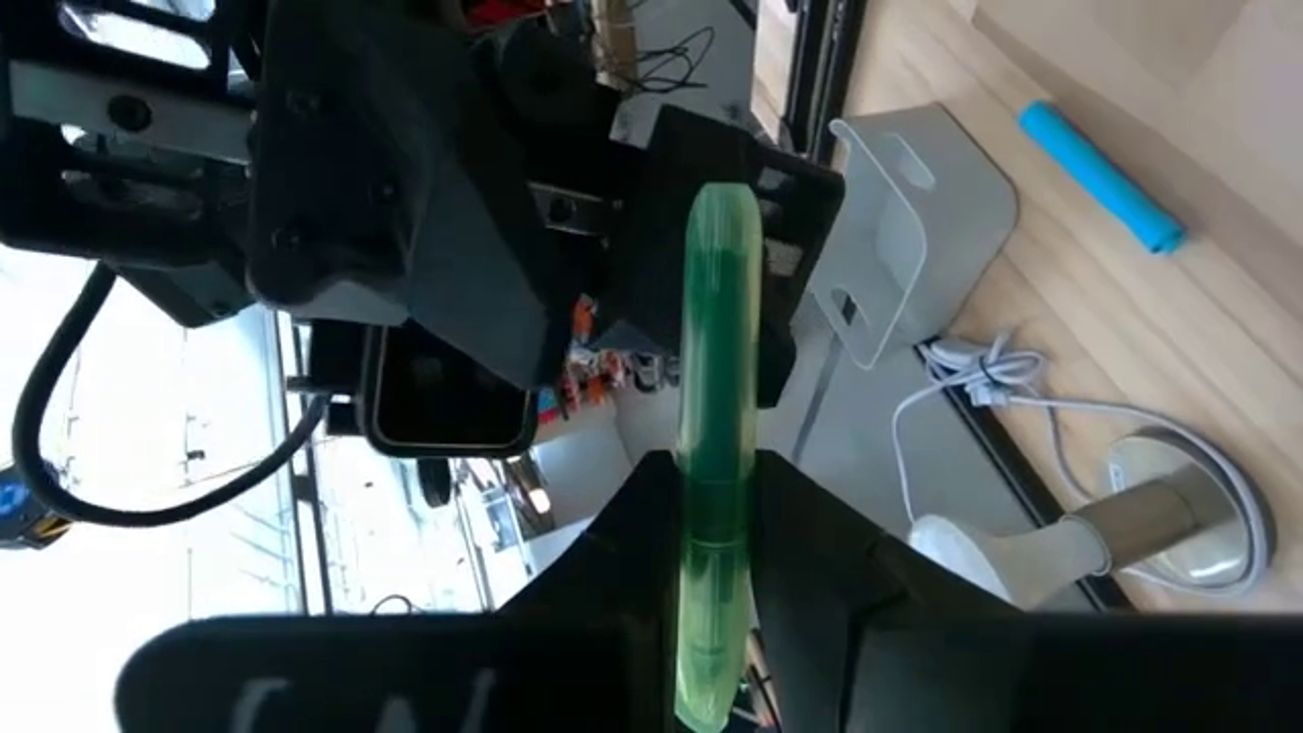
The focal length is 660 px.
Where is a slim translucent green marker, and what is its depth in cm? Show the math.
Pixel: (725, 243)
Opposite edges: (676, 456), (753, 459)
Size in pixels = √((753 - 676)² + (459 - 456)²) = 77 px
Physical size ≈ 1.1 cm
Distance from the camera = focal length · physical size / size in pixels = 660 · 1.1 / 77 = 9.4 cm
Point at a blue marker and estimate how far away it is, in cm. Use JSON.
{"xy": [1161, 233], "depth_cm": 34.5}
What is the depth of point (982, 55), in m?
0.441
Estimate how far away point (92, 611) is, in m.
2.436
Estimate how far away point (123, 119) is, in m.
0.121
